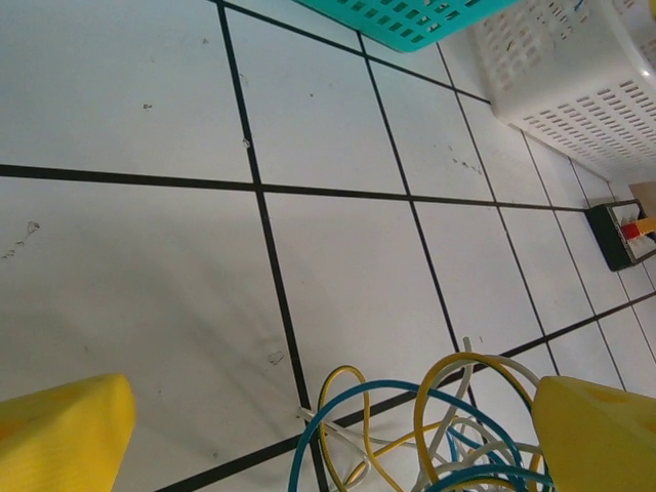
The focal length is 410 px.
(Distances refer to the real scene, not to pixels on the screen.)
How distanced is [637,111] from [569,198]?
108 mm

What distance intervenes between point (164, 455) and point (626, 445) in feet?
0.374

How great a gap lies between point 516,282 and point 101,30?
27.0cm

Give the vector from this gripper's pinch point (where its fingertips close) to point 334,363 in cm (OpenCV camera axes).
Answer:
(0.2, 1.3, 7.2)

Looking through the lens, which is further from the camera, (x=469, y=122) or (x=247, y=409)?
(x=469, y=122)

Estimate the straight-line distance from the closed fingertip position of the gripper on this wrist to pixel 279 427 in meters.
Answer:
0.059

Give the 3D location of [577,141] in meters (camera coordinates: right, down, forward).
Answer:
(0.232, -0.098, 0.371)

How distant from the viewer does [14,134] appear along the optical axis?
0.404ft

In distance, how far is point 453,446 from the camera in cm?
17.5

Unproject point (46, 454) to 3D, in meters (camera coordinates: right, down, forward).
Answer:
(-0.047, 0.034, 0.067)

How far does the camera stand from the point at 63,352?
0.112m

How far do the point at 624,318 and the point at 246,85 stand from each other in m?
0.395

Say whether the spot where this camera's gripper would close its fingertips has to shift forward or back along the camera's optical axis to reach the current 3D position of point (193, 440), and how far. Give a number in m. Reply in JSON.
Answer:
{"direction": "forward", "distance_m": 0.031}

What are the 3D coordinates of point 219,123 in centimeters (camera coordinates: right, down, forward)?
(-4.5, -5.3, 17.1)

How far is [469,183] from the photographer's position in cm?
28.4

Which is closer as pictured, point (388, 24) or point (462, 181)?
point (388, 24)

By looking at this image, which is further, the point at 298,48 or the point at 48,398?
the point at 298,48

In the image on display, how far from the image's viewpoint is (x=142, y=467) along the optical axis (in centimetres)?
11.4

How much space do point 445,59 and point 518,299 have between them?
0.201 metres

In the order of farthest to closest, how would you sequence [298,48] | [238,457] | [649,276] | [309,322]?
[649,276] → [298,48] → [309,322] → [238,457]

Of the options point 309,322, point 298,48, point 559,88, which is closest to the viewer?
point 309,322

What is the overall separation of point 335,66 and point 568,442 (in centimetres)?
21.6

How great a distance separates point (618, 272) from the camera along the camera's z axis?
410 mm

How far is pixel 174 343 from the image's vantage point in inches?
5.15

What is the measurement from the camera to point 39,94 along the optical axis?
0.131 m

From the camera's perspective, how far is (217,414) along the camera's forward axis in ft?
0.430

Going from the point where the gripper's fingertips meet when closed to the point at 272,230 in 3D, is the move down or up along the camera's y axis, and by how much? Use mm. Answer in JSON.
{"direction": "up", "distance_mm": 42}
